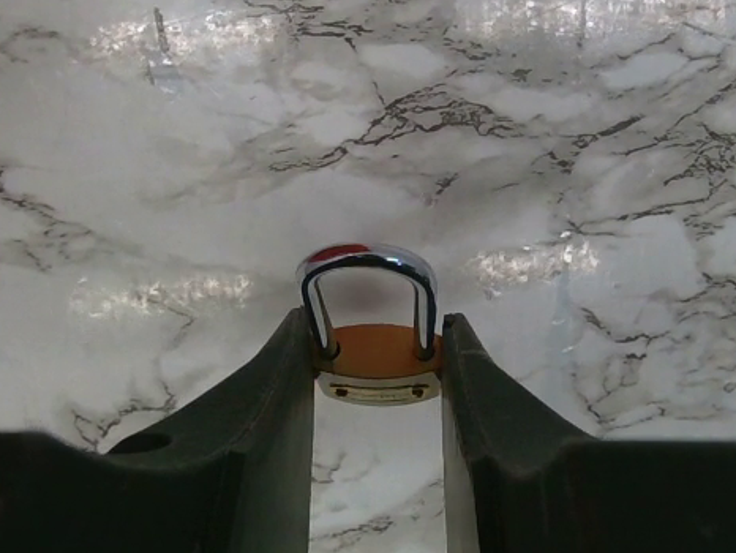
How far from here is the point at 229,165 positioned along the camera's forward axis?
170 mm

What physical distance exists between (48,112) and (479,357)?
12.9 centimetres

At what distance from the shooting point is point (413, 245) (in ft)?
0.59

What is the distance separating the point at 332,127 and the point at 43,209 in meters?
0.08

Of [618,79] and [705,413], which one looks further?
[705,413]

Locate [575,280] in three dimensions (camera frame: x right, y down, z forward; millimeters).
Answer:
(63, 1, 185)

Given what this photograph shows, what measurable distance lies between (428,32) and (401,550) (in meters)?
0.15

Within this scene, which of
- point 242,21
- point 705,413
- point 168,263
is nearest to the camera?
point 242,21

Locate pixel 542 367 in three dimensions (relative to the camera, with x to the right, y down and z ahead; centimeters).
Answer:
(5.6, 2.9, 19.4)

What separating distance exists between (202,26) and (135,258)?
0.07 m

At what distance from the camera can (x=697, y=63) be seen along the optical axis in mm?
165

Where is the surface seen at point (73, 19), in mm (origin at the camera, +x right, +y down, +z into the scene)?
(-74, -65, 157)

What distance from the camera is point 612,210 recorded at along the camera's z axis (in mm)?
178

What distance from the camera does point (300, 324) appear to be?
0.14 meters

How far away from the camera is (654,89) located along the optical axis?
0.17 meters

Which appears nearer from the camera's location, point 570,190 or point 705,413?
point 570,190

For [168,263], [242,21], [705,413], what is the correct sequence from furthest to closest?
[705,413]
[168,263]
[242,21]

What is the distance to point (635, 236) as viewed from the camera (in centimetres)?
18.1

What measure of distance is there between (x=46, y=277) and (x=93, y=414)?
0.147ft

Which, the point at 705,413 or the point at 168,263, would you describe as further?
the point at 705,413

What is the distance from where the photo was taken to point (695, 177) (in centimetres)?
17.6

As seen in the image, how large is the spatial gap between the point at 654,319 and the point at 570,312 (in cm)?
2.8

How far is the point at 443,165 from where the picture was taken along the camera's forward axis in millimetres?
172
